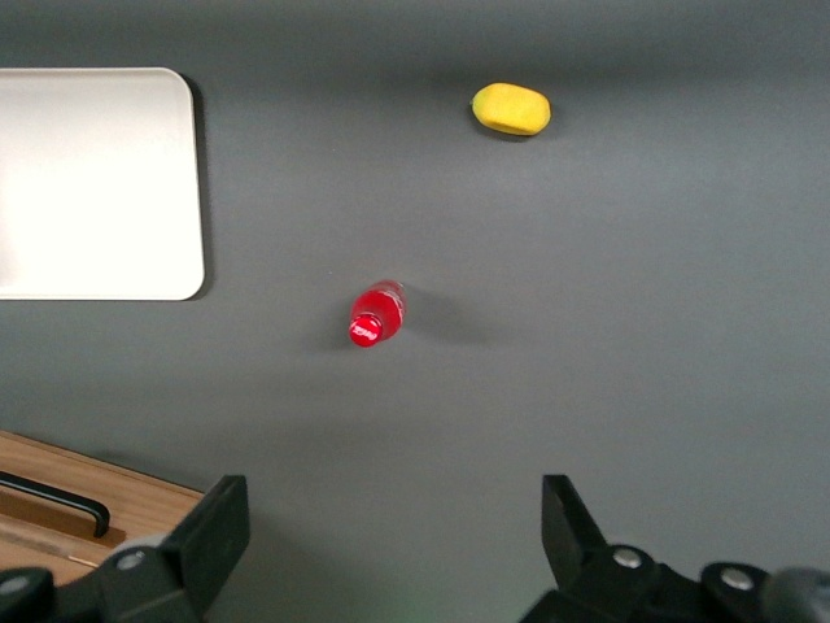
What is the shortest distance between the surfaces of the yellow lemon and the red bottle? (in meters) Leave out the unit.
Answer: 0.197
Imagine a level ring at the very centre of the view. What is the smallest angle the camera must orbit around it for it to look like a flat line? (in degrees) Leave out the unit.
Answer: 80
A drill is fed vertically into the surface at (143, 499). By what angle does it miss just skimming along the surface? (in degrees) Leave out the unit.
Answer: 11
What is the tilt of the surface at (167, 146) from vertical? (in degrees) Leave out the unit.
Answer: 90
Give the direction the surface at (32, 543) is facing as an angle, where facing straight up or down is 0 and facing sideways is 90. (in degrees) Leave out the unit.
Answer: 12
